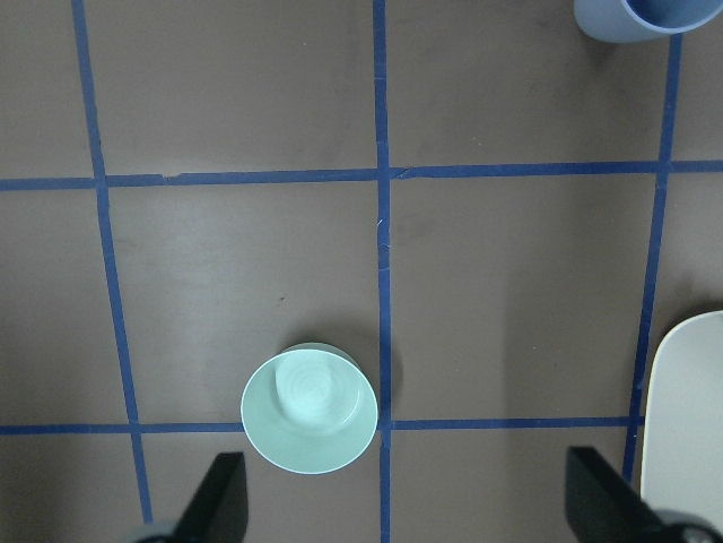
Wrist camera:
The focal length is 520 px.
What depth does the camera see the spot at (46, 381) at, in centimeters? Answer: Looks like 49.1 centimeters.
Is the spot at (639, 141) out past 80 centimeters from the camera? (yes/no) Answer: No.
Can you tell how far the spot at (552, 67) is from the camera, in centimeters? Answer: It's about 41.9 centimeters away.
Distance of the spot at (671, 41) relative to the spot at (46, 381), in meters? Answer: Roughly 0.617 meters.
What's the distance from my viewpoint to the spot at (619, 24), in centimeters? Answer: 34.1 centimeters from the camera.
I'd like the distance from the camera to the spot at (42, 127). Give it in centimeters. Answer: Its depth is about 43.7 centimeters.
